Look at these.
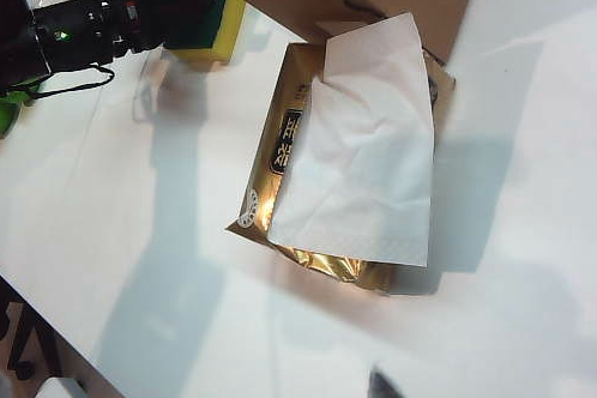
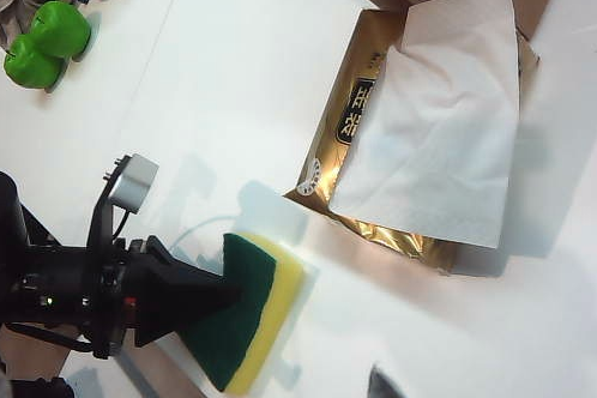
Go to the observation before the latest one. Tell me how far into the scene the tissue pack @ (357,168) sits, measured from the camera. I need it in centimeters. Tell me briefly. Close to 29.2 cm.
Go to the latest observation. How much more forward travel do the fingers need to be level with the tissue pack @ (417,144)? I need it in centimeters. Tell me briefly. Approx. 19.1 cm.
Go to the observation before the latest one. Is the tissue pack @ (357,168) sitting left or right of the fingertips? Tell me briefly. Right for the tissue pack @ (357,168).
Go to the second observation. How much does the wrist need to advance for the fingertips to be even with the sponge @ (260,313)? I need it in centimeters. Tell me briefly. Roughly 22.1 cm ahead of the tips.
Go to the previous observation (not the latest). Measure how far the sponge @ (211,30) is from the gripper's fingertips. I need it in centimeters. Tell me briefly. It measures 41.7 cm.
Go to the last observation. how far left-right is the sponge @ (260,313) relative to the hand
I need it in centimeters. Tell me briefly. It comes to 1.7 cm to the right.
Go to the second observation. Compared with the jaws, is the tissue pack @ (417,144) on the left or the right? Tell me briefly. Pretty sure it's right.
